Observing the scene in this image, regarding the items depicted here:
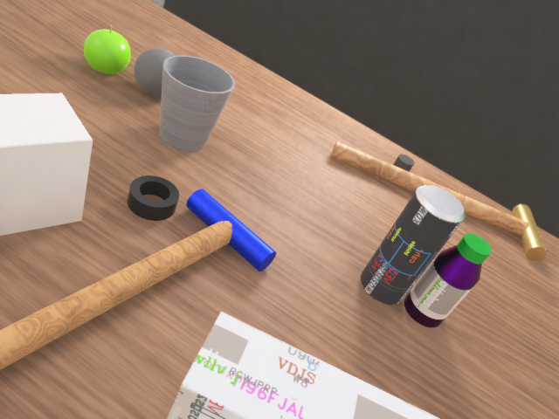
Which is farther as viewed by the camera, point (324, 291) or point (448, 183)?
point (448, 183)

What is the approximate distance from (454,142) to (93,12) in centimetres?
70.7

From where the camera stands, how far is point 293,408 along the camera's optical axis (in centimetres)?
29.5

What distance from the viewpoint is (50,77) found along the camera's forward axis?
2.140 ft

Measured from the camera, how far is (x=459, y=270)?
49.4 centimetres

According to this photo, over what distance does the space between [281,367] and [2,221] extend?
0.923 feet

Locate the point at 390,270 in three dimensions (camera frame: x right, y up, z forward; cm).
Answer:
(11.5, -6.3, 51.3)

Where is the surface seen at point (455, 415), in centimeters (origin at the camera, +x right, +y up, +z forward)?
(16.4, -19.2, 46.2)

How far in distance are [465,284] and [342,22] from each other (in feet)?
2.171

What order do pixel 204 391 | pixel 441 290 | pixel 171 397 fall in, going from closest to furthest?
pixel 204 391 → pixel 171 397 → pixel 441 290

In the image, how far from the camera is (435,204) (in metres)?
0.470

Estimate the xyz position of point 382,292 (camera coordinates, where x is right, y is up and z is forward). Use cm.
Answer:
(11.0, -8.9, 53.0)

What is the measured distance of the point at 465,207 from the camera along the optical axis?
2.442 ft

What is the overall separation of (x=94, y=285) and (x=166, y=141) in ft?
0.879

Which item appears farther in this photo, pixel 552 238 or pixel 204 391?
pixel 552 238

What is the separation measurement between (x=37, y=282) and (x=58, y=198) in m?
0.078

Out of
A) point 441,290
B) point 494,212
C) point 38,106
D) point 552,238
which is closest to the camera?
point 38,106

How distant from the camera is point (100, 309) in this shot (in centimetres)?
39.8

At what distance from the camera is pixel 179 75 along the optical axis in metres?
0.628

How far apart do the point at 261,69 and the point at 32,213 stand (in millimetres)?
567

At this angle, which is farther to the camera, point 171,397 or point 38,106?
point 38,106

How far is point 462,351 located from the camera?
53.0 centimetres

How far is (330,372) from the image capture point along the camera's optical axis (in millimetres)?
324
